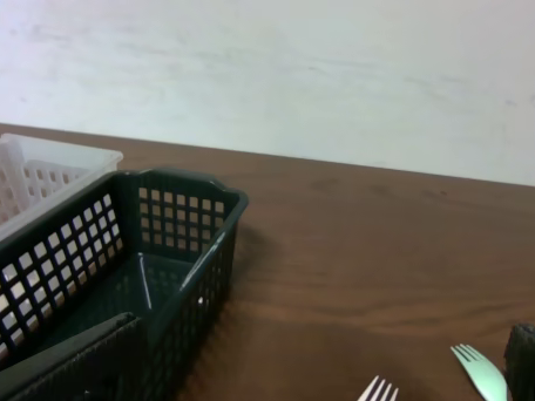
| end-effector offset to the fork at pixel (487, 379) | 0.123m to the right; 0.166m down; 0.137m forward. |
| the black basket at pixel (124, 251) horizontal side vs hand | Left. |
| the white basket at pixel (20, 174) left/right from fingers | 0.288m to the left. |
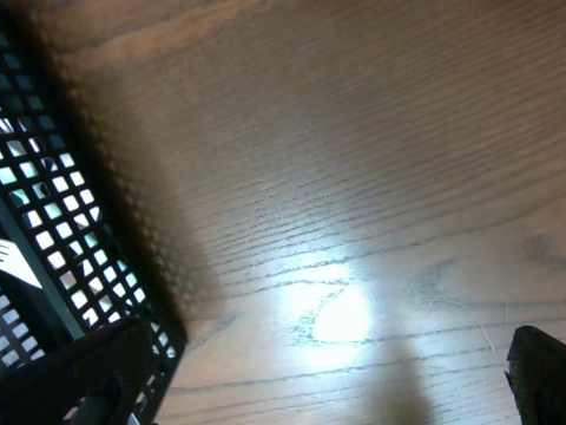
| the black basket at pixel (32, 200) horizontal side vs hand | Left. |
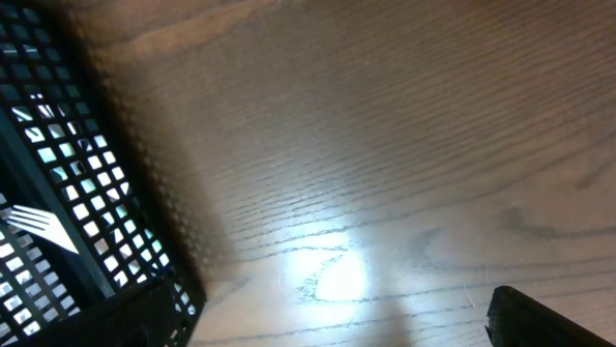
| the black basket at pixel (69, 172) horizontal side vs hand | Left. |
